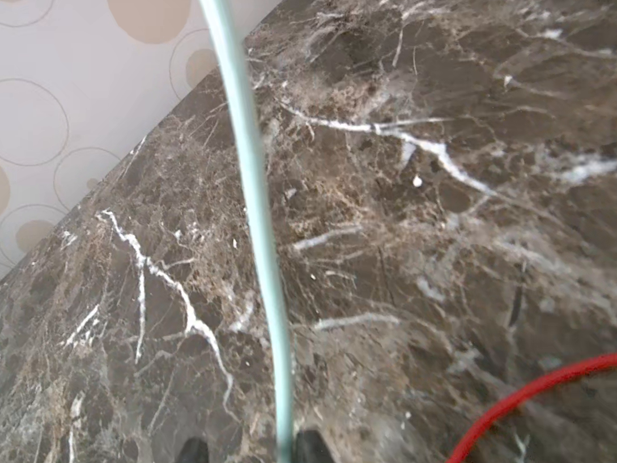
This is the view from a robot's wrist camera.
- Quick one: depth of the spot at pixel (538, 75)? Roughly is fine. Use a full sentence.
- Seen from the camera, the spot at pixel (538, 75) lies at a depth of 0.22 meters.
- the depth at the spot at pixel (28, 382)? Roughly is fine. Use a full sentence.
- In this image, the depth of the spot at pixel (28, 382) is roughly 0.28 meters.
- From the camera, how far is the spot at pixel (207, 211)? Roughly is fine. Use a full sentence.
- The spot at pixel (207, 211) lies at roughly 0.30 meters from the camera.
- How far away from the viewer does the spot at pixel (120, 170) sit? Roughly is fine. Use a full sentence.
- The image puts the spot at pixel (120, 170) at a depth of 0.44 meters.
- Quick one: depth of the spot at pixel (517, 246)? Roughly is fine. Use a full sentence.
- In camera coordinates, the spot at pixel (517, 246) has a depth of 0.17 meters.
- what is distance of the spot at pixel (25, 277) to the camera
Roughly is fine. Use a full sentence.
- The camera sees the spot at pixel (25, 277) at a depth of 0.41 meters.
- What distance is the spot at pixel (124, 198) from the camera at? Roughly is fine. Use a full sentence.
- The estimated depth of the spot at pixel (124, 198) from the camera is 0.39 meters.
